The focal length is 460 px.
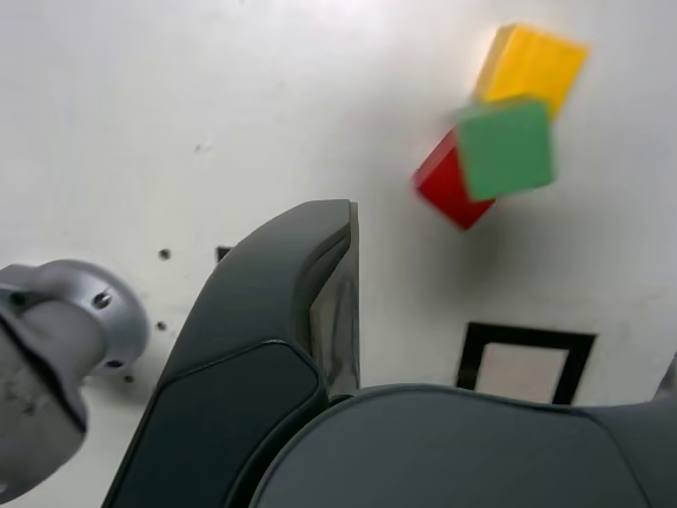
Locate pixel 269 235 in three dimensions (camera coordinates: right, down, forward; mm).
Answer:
(-15, -4, 103)

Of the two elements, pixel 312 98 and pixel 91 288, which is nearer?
pixel 312 98

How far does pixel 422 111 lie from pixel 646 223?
16.5 cm

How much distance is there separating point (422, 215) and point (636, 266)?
151 mm

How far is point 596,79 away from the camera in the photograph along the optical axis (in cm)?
26.6

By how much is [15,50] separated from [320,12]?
0.202m

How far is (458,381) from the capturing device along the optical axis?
0.370 metres

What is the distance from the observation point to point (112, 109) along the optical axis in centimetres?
30.9

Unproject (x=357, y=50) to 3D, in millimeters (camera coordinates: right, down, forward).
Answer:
(11, -121, 276)

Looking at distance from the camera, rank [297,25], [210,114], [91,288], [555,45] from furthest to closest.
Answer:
1. [91,288]
2. [210,114]
3. [297,25]
4. [555,45]

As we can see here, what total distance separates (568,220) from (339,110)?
167 millimetres

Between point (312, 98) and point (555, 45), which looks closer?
point (555, 45)

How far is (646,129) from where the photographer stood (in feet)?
0.899

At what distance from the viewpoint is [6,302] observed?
0.347 m

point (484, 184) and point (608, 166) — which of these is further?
point (608, 166)

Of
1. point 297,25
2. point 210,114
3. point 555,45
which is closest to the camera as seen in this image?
point 555,45

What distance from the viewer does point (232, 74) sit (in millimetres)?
290

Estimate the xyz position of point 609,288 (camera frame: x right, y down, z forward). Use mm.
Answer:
(191, 24, 320)

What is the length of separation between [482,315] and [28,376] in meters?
0.308

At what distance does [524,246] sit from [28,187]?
36.2cm

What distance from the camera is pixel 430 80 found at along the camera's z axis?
0.278 m

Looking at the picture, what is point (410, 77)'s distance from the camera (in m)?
0.278

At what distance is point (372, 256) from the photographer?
33.1 centimetres
